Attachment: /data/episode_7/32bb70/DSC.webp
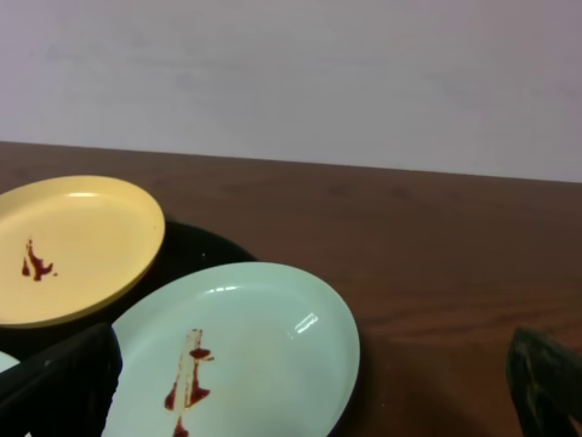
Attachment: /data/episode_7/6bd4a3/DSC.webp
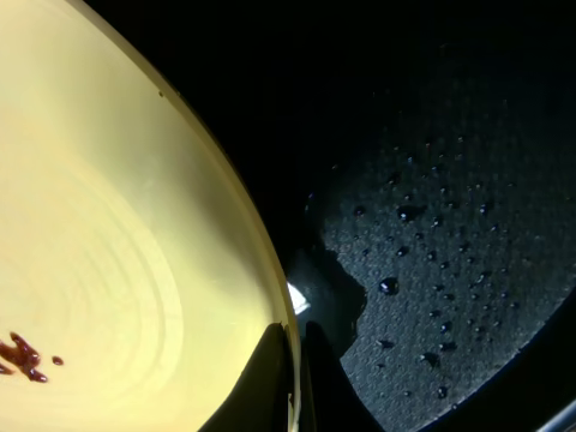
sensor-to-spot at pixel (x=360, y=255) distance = 12.1cm
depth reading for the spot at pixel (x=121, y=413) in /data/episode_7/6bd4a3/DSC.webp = 13.9cm
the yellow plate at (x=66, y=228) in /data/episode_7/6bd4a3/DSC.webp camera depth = 10.9cm
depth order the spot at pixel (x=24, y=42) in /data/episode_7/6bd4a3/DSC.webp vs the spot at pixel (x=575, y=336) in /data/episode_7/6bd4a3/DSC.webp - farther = the spot at pixel (x=575, y=336) in /data/episode_7/6bd4a3/DSC.webp
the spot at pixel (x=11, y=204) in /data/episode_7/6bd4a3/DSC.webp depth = 10.6cm
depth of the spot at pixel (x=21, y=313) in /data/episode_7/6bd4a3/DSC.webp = 12.3cm
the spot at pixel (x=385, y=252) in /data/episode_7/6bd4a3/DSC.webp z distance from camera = 12.0cm
